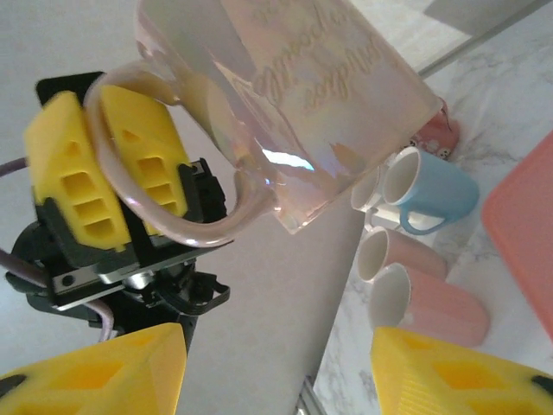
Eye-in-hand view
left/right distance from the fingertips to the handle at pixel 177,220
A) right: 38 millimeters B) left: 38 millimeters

B)

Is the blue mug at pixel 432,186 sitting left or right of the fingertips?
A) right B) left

A)

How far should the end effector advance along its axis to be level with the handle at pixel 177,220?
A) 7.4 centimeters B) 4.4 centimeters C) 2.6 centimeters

B)

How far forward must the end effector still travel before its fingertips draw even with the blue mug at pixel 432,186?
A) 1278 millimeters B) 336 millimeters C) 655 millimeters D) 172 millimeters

B)

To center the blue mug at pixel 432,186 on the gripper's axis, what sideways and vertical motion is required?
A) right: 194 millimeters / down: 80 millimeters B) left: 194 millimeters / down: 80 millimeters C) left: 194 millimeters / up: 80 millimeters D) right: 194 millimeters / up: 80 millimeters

A)

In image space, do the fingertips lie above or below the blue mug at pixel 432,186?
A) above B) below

B)

